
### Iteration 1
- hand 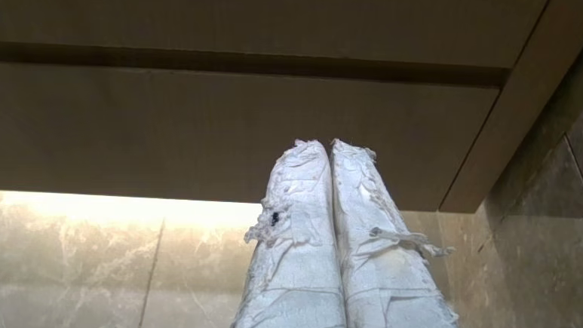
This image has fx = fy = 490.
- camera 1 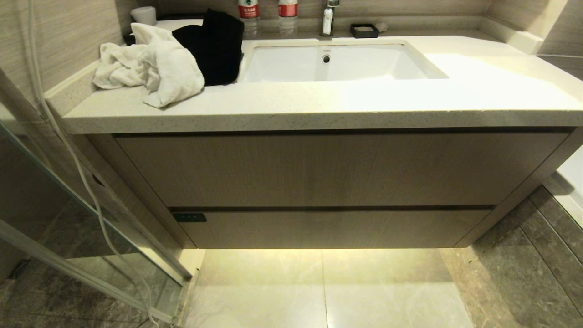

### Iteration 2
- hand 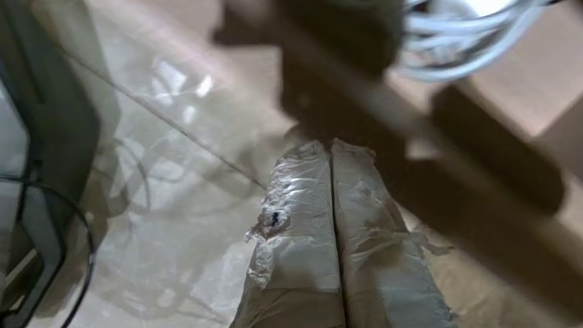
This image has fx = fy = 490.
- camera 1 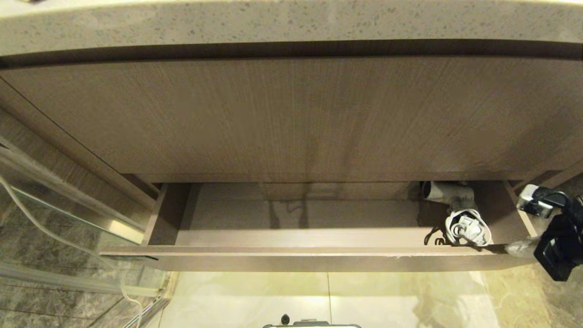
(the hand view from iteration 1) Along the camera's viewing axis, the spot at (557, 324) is 566mm out.
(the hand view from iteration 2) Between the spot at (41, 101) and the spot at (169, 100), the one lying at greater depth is the spot at (169, 100).
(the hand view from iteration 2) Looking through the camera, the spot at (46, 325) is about 806mm away.
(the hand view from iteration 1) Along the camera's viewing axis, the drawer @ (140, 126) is 639mm out.
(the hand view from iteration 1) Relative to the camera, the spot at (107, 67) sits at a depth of 567mm.
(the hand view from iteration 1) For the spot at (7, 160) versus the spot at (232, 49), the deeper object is the spot at (7, 160).
